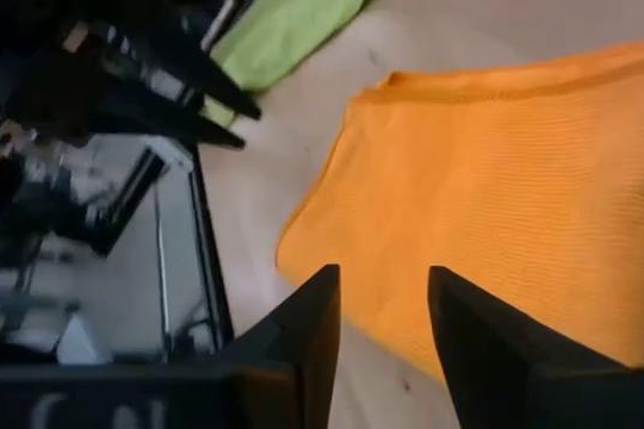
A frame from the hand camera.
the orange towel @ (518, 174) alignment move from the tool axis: 6cm to the right and 1cm up.
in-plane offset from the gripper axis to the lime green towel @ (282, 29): 9cm to the left and 10cm up.
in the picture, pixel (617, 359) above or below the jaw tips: Below.
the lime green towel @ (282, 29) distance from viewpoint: 42cm.
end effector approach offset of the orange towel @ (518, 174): 8cm.
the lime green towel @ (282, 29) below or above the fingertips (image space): Above.
